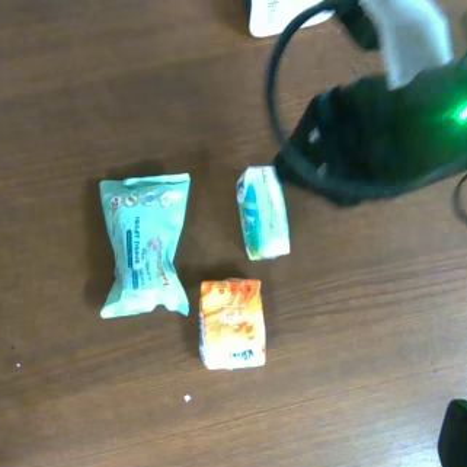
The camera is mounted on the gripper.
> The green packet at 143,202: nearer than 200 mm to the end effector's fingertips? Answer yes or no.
No.
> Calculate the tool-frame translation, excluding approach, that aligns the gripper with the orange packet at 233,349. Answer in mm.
18 mm to the right; 172 mm down.
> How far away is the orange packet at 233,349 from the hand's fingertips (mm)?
311 mm.
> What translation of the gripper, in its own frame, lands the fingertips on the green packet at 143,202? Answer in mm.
57 mm to the left; 56 mm down; 304 mm forward.
